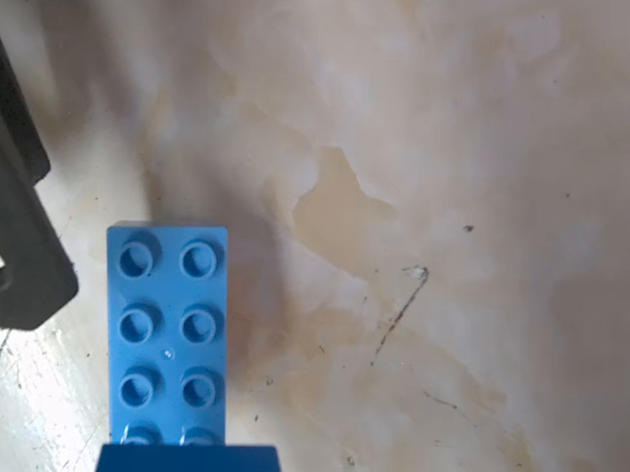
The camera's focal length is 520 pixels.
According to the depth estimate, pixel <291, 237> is 17.5 cm from the camera.
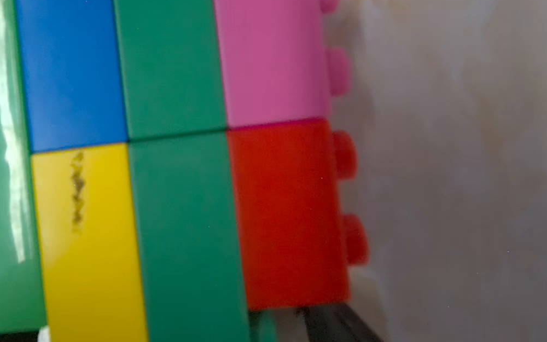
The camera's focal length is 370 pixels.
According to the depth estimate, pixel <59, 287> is 6.7 cm from the camera.
